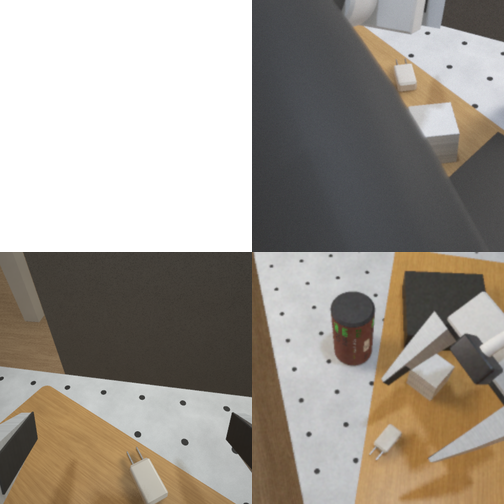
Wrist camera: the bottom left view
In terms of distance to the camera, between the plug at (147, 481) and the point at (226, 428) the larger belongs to the point at (226, 428).
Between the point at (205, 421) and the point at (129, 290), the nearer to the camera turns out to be the point at (205, 421).
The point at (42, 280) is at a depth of 48.5cm.
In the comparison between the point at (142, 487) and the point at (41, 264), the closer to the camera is the point at (142, 487).
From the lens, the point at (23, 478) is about 21.6cm away.
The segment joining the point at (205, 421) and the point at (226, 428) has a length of 2.7cm.
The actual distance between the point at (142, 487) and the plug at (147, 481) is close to 0.8cm.
